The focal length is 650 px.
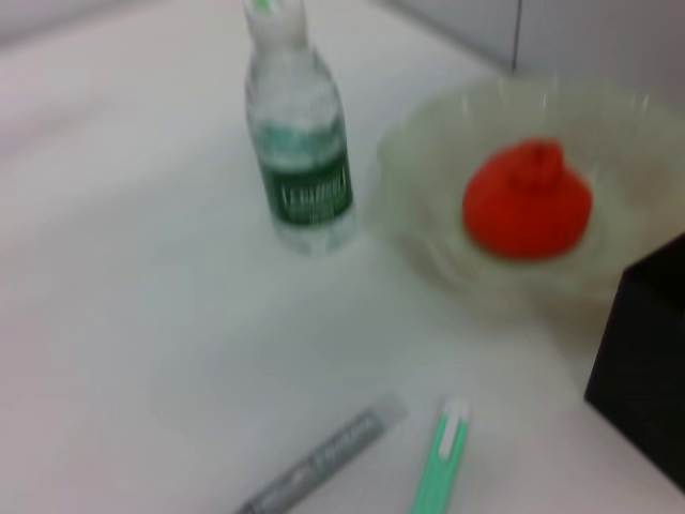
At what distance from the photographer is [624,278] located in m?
0.28

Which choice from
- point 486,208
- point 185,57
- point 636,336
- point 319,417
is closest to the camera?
point 636,336

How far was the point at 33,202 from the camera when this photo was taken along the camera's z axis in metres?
0.52

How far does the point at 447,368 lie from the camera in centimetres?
37.9

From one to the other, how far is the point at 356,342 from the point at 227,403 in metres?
0.09

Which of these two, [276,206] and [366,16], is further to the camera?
[366,16]

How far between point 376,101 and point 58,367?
34.0 cm

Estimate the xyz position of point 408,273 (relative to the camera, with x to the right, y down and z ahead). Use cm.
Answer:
(3.9, 1.0, 43.2)

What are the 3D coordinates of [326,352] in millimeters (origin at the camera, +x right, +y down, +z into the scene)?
(-14, 58, 394)

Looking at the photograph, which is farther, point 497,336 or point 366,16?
point 366,16

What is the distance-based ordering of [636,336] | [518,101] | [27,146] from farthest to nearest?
[27,146], [518,101], [636,336]

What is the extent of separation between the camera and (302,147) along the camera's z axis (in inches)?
14.98

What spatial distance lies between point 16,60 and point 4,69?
0.02 meters

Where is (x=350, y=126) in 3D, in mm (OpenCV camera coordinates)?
(1, -113, 555)

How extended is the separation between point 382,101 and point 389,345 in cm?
26.8

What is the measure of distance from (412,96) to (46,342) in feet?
1.17

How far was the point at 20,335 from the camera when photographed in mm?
427

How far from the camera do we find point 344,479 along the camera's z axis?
13.34 inches

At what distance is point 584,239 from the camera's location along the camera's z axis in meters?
0.43

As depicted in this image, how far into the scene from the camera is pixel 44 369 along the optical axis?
0.41 metres

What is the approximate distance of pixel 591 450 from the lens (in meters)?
0.34

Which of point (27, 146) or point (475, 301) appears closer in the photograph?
point (475, 301)

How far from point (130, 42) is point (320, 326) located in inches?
17.82
